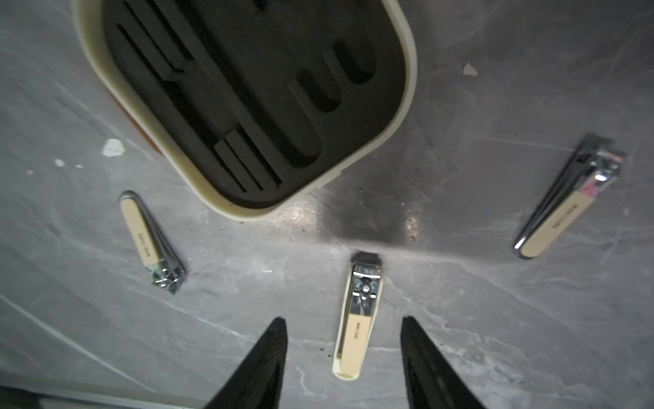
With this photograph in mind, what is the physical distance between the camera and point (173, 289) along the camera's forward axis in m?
0.14

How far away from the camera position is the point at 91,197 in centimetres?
13.3

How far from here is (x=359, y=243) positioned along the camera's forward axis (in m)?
0.13

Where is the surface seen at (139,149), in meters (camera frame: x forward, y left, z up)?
(0.120, 0.101, 0.025)

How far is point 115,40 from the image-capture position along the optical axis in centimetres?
8.7

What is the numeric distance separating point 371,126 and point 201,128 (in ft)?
0.23

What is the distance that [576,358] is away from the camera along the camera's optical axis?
140 mm

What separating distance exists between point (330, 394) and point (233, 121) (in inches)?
7.37

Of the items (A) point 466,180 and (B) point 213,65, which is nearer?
(B) point 213,65

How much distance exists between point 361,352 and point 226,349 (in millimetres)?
99

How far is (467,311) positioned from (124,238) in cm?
21.1

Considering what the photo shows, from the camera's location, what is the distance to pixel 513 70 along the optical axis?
3.71 inches

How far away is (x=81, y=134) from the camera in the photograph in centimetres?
12.0

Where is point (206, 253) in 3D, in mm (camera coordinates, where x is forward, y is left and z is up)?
(138, 76, -29)

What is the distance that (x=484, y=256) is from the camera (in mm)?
123

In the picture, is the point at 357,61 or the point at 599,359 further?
the point at 599,359

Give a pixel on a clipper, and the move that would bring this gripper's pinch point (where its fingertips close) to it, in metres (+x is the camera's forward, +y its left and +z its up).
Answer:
(364, 284), offset (0.027, -0.017, 0.010)
